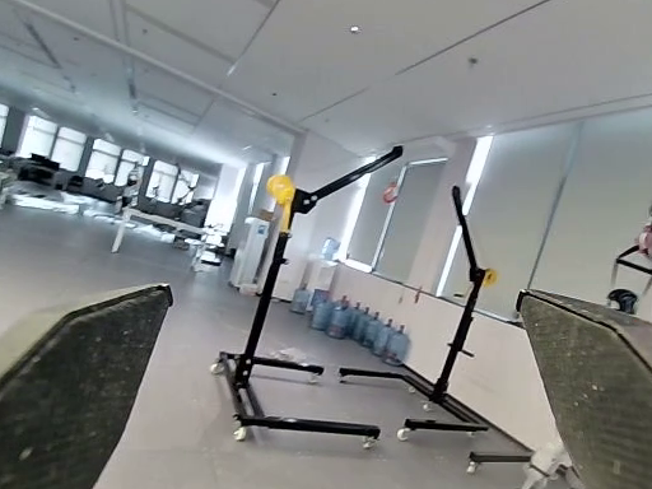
- What distance is the point at (562, 420) from the camera at (cm)? Tell me briefly.
- Roughly 7.4cm from the viewpoint.
- Seen from the camera, which is farther off, the point at (80, 344) or the point at (144, 316)? Answer in a sentence.
- The point at (144, 316) is farther.
- What's the range from the camera to the point at (471, 66) (cm)? Answer in a sentence.
- The depth is 259.3cm.
